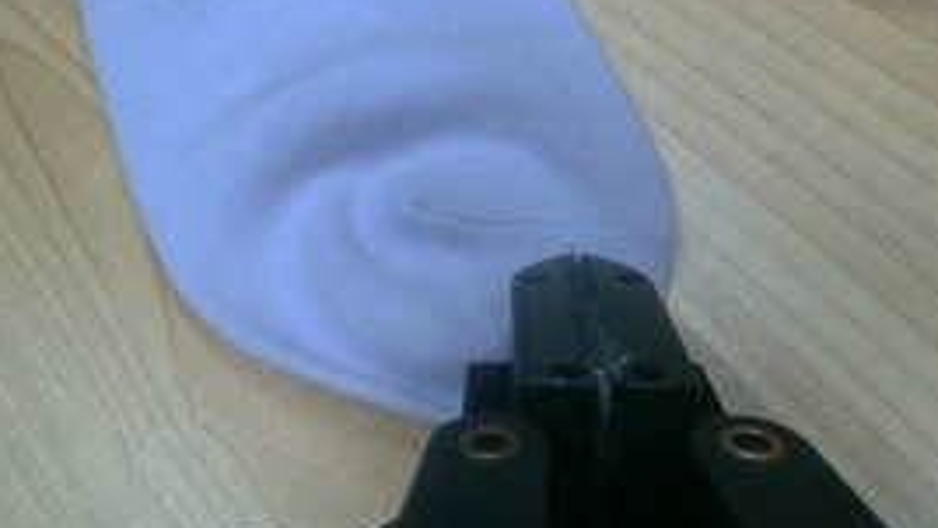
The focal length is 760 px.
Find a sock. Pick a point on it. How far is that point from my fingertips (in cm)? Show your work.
Where the fingertips would meet: at (558, 348), depth ≈ 11.2 cm
Sock: at (355, 96), depth ≈ 11.3 cm
Forward = object depth - fingertip depth = 11.3 - 11.2 = 0.1 cm
Right of the fingertips ≈ -3.0 cm
Down from the fingertips ≈ -3.8 cm
Straight-line distance = sqrt(forward^2 + right^2 + down^2) = sqrt(0.1^2 + (-3.0)^2 + (-3.8)^2) = 4.8 cm
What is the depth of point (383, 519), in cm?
10.6
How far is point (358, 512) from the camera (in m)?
0.107
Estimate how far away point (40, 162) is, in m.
0.134
